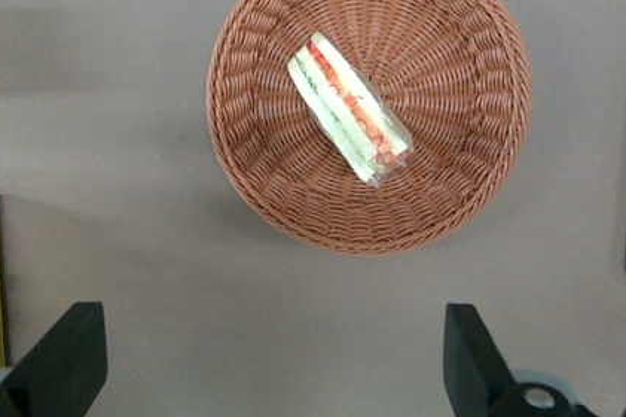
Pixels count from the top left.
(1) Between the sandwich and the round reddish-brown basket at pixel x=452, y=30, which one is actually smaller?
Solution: sandwich
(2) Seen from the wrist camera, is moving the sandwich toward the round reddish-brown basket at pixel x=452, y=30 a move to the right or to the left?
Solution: right
